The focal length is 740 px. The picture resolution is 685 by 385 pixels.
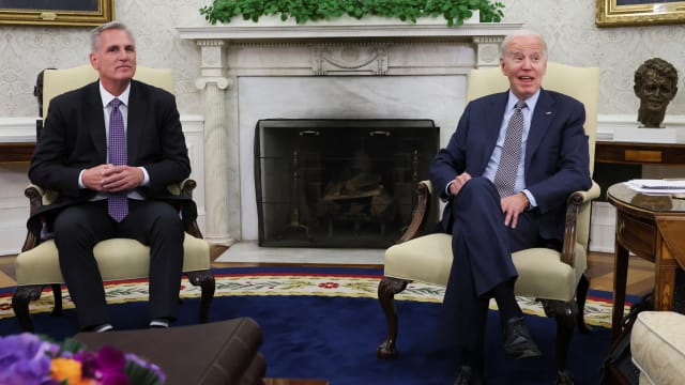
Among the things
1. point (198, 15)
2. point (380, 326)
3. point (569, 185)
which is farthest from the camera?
point (198, 15)

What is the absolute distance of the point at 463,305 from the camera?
104 inches

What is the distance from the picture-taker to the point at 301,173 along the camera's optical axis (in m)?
5.35

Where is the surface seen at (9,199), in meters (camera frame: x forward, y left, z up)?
(5.11, 2.31, -0.05)

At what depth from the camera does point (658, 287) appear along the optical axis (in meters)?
2.30

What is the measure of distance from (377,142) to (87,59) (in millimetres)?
2143

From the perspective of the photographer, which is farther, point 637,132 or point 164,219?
point 637,132

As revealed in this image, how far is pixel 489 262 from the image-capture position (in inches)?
102

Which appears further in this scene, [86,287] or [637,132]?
[637,132]

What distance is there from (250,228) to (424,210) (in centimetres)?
257

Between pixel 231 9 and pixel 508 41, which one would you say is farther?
pixel 231 9

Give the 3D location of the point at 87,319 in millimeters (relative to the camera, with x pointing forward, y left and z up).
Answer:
(2854, 987, -491)

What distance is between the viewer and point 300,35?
4980mm

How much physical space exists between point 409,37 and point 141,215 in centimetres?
260

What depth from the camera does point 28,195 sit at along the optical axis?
3129 mm

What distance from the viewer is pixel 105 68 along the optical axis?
3205 millimetres

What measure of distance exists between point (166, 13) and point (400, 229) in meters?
2.30

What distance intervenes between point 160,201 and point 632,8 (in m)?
3.45

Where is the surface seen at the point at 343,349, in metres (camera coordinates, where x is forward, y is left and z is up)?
(3.13, 0.00, -0.67)

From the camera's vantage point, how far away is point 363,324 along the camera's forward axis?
347cm

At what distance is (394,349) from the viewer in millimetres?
3035

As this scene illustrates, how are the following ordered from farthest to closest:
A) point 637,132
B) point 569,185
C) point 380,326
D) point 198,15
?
point 198,15
point 637,132
point 380,326
point 569,185

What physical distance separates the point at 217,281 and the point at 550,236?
214cm
